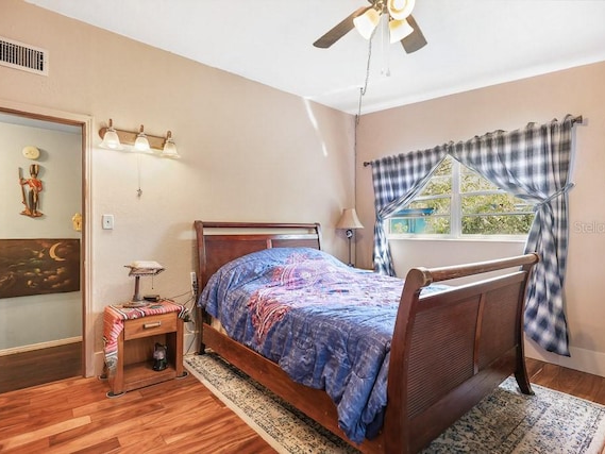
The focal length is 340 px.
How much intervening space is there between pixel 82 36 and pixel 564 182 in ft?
13.0

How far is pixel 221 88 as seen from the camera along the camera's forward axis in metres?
3.21

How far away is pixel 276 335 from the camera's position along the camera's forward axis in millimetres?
2031

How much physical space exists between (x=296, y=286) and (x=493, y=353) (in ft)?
4.45

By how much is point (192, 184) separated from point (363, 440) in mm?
2360

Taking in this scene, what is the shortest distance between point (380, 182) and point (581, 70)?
80.2 inches

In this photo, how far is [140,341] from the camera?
2704 millimetres

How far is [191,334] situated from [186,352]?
16cm

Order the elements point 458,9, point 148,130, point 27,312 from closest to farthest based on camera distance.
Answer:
point 458,9 < point 148,130 < point 27,312

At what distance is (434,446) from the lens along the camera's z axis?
1830 mm

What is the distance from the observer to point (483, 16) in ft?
7.74

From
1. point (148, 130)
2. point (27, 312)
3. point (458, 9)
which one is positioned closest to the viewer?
point (458, 9)

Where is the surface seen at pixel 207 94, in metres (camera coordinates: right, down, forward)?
(-0.87, -1.22, 3.12)

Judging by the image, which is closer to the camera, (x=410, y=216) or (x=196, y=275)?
(x=196, y=275)

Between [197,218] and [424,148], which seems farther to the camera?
[424,148]

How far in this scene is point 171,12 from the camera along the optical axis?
2347mm

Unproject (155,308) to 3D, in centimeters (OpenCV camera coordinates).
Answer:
(-106, 59, 245)

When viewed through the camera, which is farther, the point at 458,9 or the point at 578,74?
the point at 578,74

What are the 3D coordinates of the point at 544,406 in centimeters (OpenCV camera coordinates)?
(157, 116, 225)

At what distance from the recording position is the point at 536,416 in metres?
2.13

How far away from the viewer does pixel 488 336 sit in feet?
6.71

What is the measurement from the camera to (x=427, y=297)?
1.47 m

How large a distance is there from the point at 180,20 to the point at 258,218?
70.4 inches
